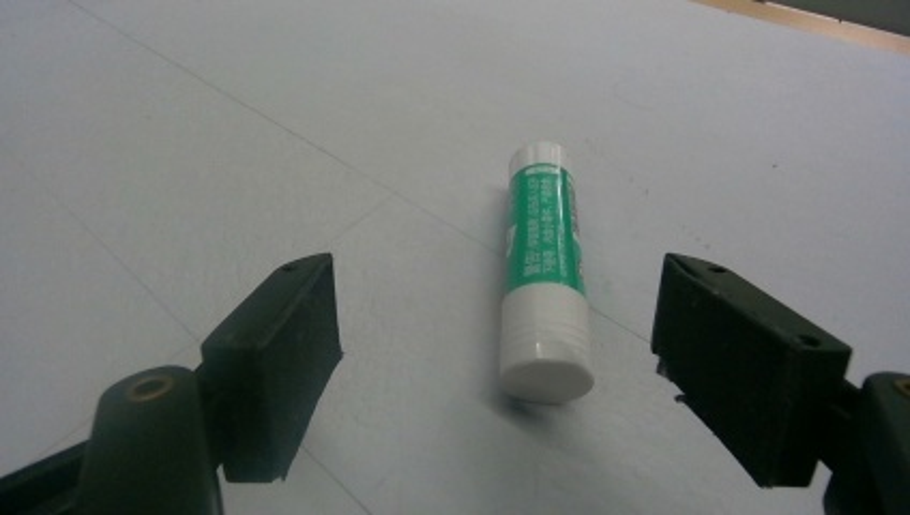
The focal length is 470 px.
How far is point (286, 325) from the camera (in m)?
0.074
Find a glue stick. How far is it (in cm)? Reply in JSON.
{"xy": [544, 344], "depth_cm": 12.5}
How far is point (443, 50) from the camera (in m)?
0.281
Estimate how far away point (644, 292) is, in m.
0.168
